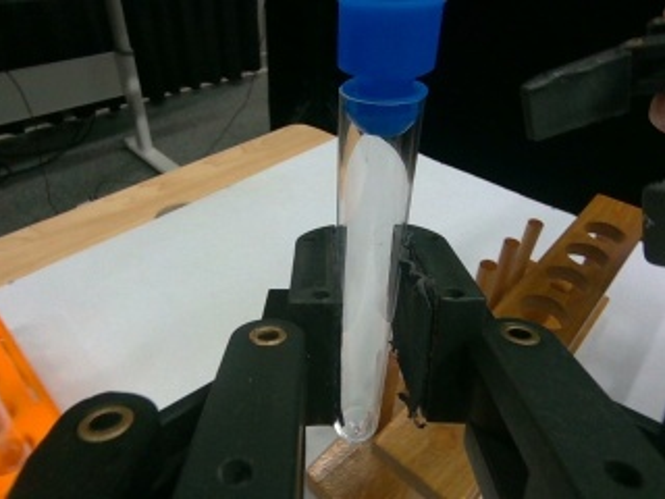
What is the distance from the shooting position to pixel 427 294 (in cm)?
7.8

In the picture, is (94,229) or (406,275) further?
(94,229)

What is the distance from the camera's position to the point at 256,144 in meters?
0.566

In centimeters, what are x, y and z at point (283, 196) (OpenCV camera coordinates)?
(-4.8, -5.2, 43.9)

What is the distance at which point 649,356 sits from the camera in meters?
0.304

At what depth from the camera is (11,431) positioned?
0.178 metres

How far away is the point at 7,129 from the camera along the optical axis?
1.818 m

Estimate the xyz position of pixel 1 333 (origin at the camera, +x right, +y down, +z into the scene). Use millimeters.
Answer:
(-174, 44, 231)

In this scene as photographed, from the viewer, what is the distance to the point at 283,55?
4.568 ft

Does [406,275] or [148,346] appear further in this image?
[148,346]

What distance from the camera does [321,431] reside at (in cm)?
25.0

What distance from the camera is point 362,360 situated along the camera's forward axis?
0.092 metres

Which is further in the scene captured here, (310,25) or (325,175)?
(310,25)

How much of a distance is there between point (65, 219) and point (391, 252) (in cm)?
44.0

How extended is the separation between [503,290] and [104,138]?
6.547 ft

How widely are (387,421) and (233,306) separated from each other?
14.3 cm

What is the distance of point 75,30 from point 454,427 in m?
2.120

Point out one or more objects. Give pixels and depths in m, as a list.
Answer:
- tube [373,208]: 0.070 m
- wooden rack [564,265]: 0.239 m
